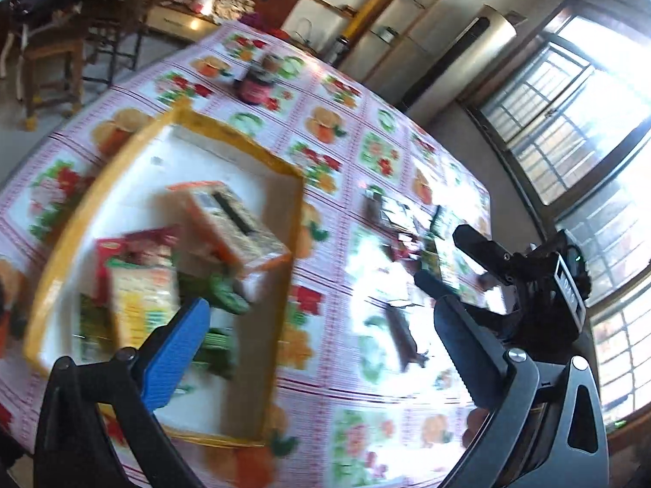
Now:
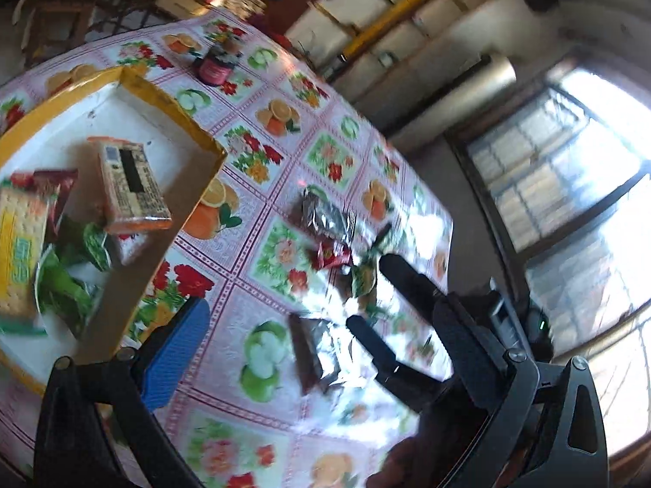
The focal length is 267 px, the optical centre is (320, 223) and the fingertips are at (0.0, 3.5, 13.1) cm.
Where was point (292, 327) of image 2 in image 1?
[388, 317]
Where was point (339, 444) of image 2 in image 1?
[435, 407]
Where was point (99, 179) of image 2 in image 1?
[203, 229]
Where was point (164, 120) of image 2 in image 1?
[233, 153]
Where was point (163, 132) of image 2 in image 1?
[235, 164]
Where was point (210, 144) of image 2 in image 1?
[284, 168]
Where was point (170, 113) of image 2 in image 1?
[238, 144]
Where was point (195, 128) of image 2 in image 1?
[268, 156]
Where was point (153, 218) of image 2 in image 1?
[275, 255]
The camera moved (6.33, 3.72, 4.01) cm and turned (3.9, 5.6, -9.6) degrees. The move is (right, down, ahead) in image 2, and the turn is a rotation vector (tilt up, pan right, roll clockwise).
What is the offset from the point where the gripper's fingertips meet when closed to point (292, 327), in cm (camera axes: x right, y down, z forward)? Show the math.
Same point in image 1: (388, 317)
Lens distortion: too large to triangulate
Depth by eye ≈ 27.2 cm
Right of the camera ≈ -3.0 cm
Down from the camera ≈ 11.3 cm
From the fingertips = (right, down, depth) - fingertips = (-3.0, 11.3, 27.2) - (0.0, 3.5, 13.1) = (-3.0, 7.8, 14.1) cm
Is that point where the fingertips would close? no
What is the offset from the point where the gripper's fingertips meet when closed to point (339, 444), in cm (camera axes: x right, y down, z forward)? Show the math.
Same point in image 1: (435, 407)
Lens distortion: too large to triangulate
Depth by eye ≈ 22.2 cm
Right of the camera ≈ 2.1 cm
Down from the camera ≈ 24.8 cm
From the fingertips = (right, down, depth) - fingertips = (2.1, 24.8, 22.2) - (0.0, 3.5, 13.1) = (2.1, 21.3, 9.1) cm
Is that point where the fingertips would close? no
